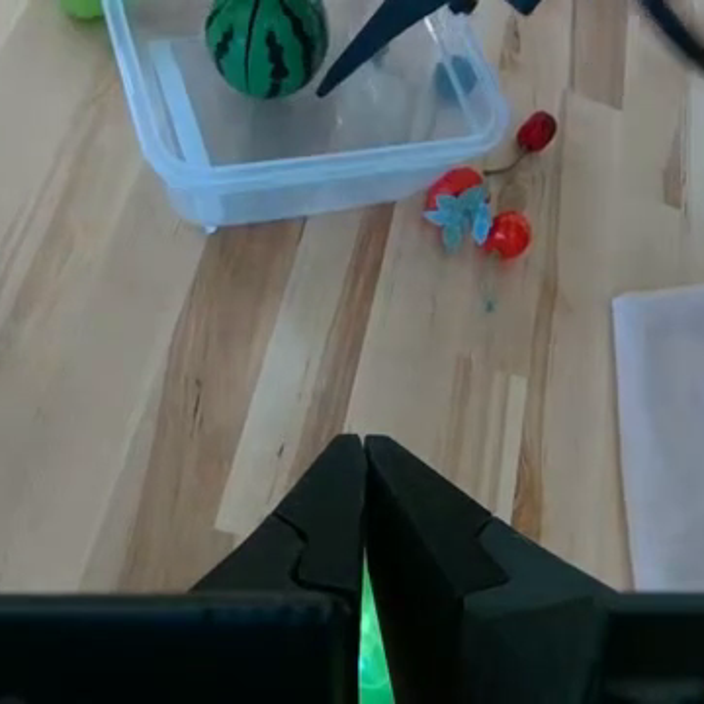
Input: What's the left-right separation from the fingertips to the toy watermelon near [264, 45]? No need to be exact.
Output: 36 millimeters left
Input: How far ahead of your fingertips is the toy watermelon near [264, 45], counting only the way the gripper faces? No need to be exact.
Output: Approx. 240 millimeters
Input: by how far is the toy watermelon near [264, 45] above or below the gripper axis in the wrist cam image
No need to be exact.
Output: 93 millimeters up
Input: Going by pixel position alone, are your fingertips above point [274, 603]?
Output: Yes
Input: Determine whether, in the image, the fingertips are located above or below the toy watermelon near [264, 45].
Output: Below
